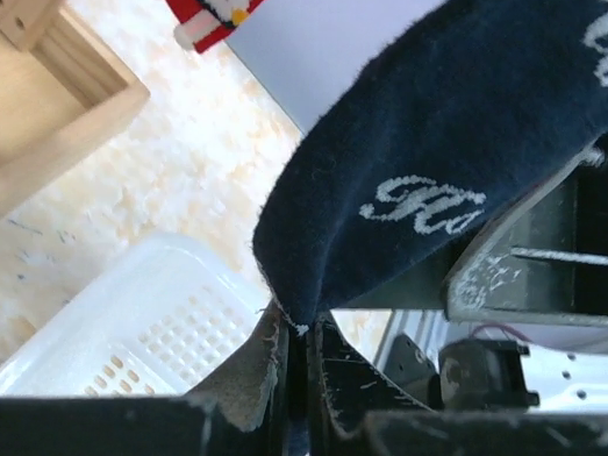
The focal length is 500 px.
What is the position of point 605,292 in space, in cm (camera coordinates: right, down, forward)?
(10.8, 2.3, 17.9)

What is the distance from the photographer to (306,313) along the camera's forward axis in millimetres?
118

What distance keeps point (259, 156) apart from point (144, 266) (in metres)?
0.304

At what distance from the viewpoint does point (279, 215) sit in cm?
10.9

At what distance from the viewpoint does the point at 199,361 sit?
0.361m

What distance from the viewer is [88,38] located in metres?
0.411

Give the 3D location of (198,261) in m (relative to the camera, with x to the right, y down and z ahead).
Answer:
(-0.068, 0.021, 0.321)

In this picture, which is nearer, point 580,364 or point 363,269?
point 363,269

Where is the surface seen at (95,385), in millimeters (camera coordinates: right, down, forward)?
(-143, 109, 339)

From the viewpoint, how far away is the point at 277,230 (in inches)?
4.34

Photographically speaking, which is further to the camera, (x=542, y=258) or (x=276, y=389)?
(x=542, y=258)

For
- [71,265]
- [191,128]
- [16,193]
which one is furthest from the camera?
[191,128]

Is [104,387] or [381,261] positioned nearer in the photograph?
[381,261]

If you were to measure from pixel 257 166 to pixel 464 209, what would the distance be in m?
0.473

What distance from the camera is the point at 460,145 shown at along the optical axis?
10.1cm

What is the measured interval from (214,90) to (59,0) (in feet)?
0.692

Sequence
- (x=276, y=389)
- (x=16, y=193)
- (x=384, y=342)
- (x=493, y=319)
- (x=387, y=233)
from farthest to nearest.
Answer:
(x=384, y=342) > (x=16, y=193) > (x=493, y=319) > (x=387, y=233) > (x=276, y=389)

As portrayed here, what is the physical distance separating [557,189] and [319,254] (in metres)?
0.117

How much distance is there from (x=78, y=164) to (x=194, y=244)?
6.34 inches

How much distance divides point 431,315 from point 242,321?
40.0cm

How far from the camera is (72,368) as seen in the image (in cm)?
32.6

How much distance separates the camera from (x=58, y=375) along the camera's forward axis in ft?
0.977

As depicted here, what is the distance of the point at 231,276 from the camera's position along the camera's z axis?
33.4 centimetres
